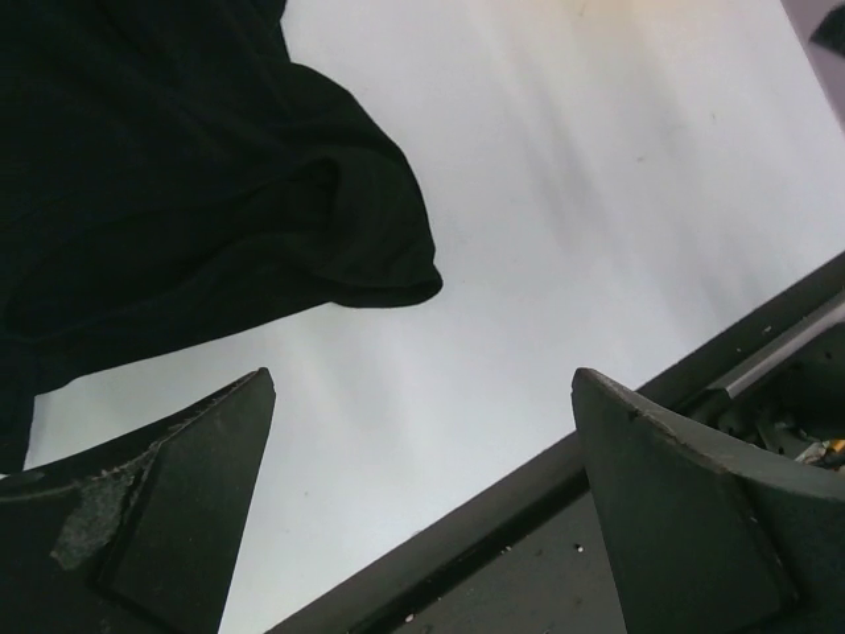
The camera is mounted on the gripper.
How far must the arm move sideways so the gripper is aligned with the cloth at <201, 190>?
left: 119 millimeters
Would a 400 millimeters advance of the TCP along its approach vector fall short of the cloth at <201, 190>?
no
